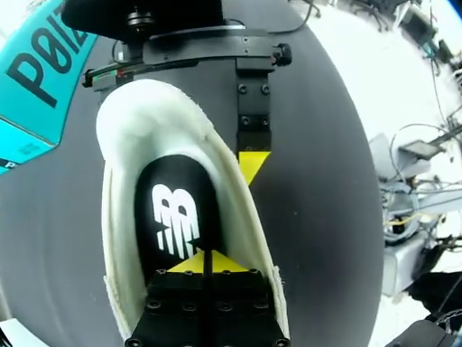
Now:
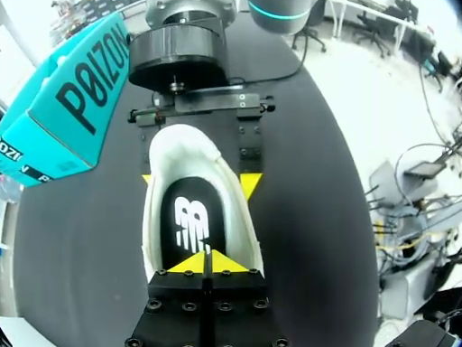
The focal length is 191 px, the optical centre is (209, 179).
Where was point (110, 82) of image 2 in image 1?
[76, 45]
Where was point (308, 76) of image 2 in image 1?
[312, 35]
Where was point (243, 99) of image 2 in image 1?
[246, 44]
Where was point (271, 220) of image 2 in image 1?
[272, 210]
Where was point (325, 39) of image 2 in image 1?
[320, 5]
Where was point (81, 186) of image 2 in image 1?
[46, 170]
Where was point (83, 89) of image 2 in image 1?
[41, 58]
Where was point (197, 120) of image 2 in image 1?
[175, 75]
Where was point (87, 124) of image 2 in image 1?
[47, 96]
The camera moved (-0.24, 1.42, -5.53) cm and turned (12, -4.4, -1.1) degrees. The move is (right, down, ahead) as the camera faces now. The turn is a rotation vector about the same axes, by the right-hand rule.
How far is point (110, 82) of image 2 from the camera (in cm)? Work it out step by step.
Match in image 1: (76, 45)
Lens distortion: too large to triangulate
Estimated depth ≈ 32.1 cm
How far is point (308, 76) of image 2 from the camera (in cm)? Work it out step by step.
Match in image 1: (312, 35)
Lens distortion: too large to triangulate
Estimated depth ≈ 28.8 cm
